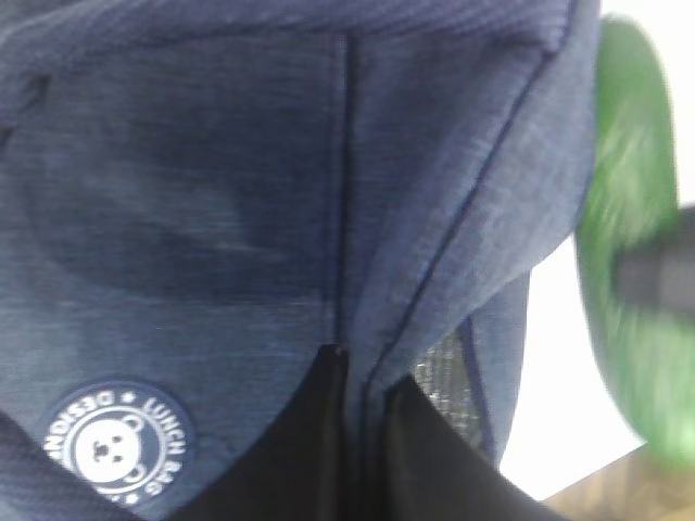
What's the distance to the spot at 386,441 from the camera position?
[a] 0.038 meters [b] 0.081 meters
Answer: b
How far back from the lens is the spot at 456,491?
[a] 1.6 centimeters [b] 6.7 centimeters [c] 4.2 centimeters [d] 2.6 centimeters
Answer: b
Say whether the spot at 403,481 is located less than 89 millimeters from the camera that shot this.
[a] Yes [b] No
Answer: a
